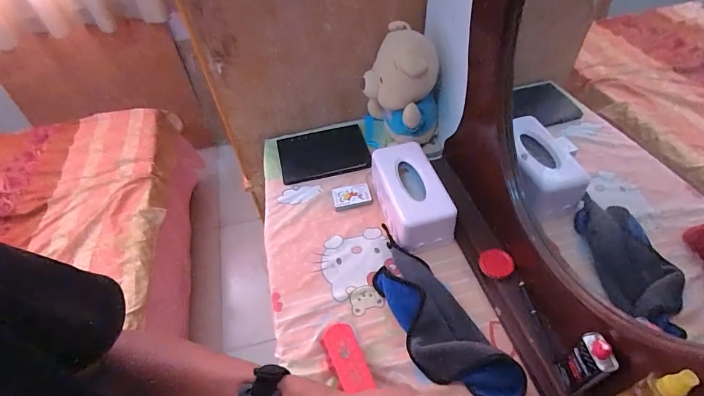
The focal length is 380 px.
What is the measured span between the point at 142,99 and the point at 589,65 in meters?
2.02

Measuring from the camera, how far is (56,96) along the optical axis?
5.405 ft

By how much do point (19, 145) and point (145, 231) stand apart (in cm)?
65.8

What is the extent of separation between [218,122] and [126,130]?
659 millimetres

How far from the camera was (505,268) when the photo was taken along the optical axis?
74.0cm

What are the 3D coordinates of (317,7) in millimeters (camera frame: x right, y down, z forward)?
(-77, -431, 864)

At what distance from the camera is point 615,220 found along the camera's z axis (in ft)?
2.64

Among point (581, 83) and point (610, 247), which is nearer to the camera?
point (610, 247)

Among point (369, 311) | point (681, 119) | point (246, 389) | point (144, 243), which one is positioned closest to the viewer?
point (246, 389)

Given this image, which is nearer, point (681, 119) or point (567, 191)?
point (567, 191)

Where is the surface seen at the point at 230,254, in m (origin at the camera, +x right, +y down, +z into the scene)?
(-0.574, 0.268, 1.805)

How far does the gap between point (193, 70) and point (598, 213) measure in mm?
1745

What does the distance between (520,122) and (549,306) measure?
436 mm

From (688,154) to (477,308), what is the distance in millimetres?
1109

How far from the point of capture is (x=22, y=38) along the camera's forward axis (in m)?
1.47

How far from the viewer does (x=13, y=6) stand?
139.9 centimetres

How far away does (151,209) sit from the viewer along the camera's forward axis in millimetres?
1278

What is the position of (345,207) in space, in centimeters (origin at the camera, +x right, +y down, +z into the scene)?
(-1.7, 2.4, 91.1)

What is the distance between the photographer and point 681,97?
1.36m

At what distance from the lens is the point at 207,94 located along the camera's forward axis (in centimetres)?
192.0

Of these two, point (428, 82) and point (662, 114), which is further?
point (662, 114)

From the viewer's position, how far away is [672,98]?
54.12 inches

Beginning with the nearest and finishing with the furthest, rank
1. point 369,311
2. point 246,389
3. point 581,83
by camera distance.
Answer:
point 246,389, point 369,311, point 581,83
